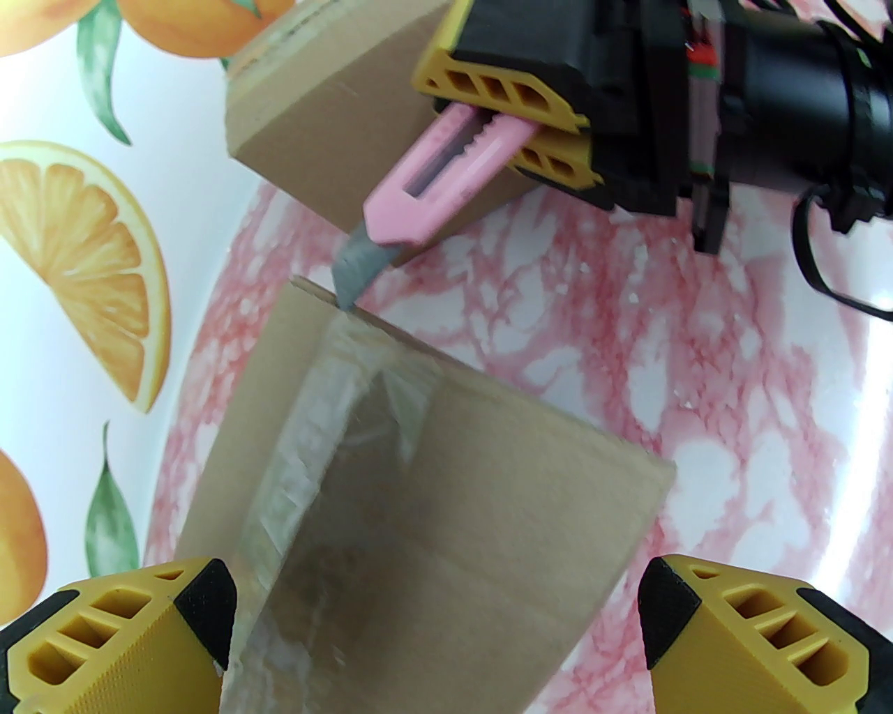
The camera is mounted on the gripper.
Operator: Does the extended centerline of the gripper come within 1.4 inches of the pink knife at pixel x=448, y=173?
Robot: no
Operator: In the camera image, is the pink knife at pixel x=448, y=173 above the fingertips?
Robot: yes
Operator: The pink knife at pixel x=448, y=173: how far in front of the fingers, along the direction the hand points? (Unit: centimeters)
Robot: ~7.4 centimeters
